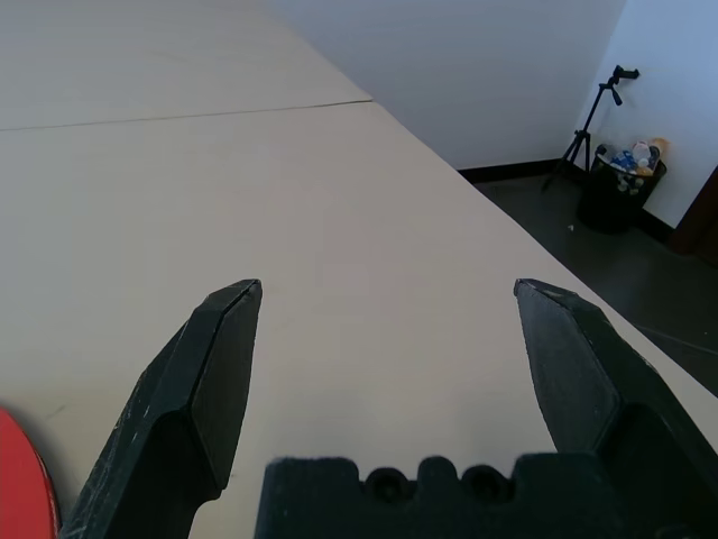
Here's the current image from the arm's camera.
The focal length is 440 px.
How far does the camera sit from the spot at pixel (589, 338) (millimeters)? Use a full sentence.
The spot at pixel (589, 338) sits 89 millimetres from the camera.

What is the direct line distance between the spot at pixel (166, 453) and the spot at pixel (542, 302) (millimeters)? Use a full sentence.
The actual distance between the spot at pixel (166, 453) and the spot at pixel (542, 302) is close to 88 millimetres.

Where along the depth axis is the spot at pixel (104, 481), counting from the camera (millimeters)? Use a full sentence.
The estimated depth of the spot at pixel (104, 481) from the camera is 62 millimetres.

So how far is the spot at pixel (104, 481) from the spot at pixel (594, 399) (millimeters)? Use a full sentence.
The distance from the spot at pixel (104, 481) to the spot at pixel (594, 399) is 85 millimetres.

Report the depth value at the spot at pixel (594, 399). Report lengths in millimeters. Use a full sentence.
The distance from the camera to the spot at pixel (594, 399) is 84 millimetres.

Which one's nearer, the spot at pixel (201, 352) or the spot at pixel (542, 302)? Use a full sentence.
Comparing how far the spot at pixel (201, 352) and the spot at pixel (542, 302) are from the camera, the nearer is the spot at pixel (201, 352).

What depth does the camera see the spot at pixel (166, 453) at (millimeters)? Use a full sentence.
The estimated depth of the spot at pixel (166, 453) from the camera is 72 millimetres.

